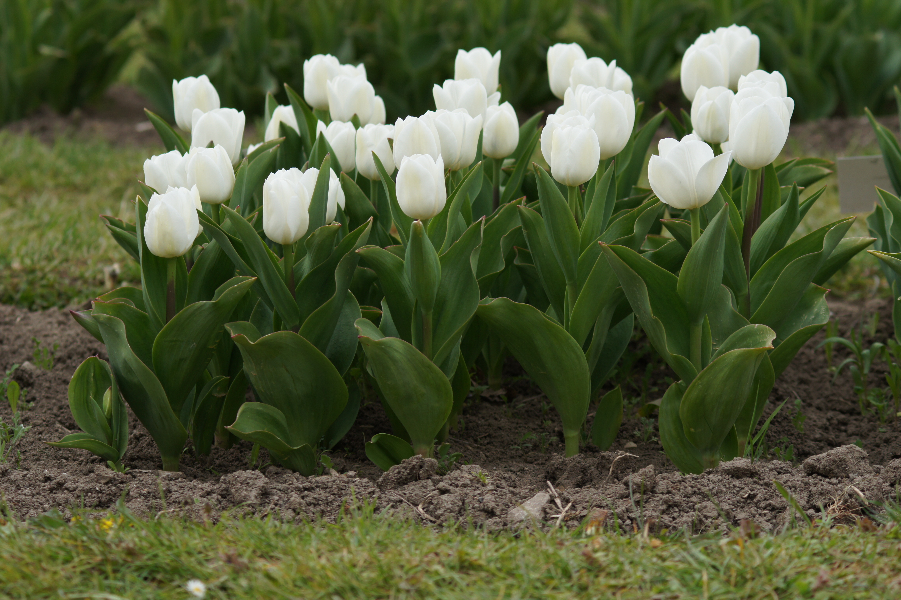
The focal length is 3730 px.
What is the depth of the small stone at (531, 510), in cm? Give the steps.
Opposite edges: (508, 523), (550, 497)
Real size ≈ 4.9 cm
Size in the image = √((550 − 508)² + (523 − 497)²) = 49 px
Distance = focal length × real size / size in the image = 3730 × 4.9 / 49 = 373.0 cm
